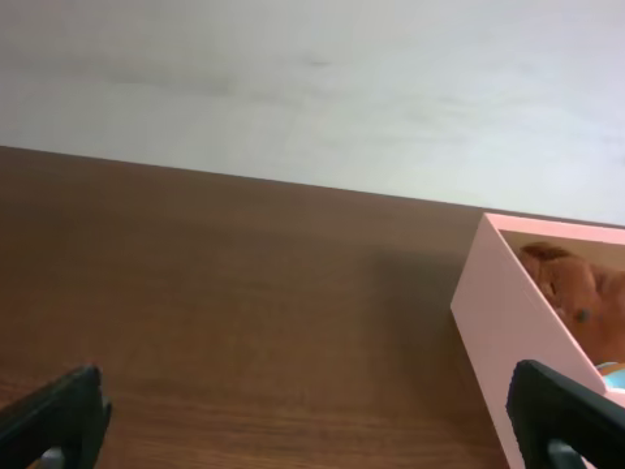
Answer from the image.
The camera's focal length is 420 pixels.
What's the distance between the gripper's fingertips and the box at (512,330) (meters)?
0.242
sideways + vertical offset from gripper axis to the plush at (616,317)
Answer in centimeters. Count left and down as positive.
-21.6, 11.2
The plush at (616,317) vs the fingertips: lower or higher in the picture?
higher
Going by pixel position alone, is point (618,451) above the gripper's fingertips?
no
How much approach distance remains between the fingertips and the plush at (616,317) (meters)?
0.174
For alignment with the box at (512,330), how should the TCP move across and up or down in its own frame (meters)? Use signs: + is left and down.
-0.137, 0.115
